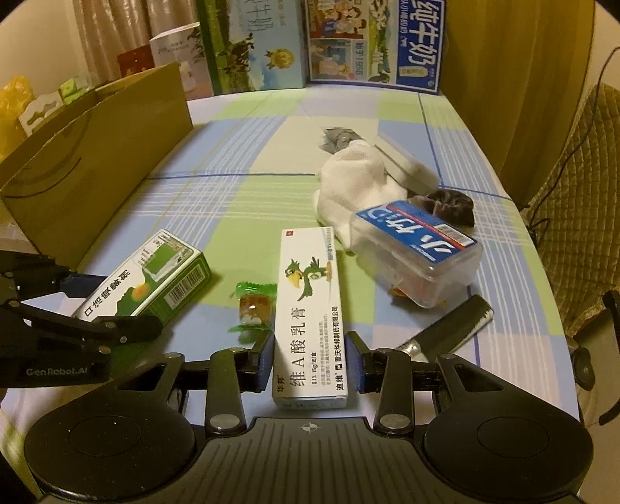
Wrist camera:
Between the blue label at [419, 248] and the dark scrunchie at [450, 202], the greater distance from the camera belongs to the dark scrunchie.
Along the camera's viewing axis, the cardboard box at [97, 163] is 24.9 cm out.
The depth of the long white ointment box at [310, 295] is 15.6 cm.
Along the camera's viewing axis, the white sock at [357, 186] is 23.2 cm out.
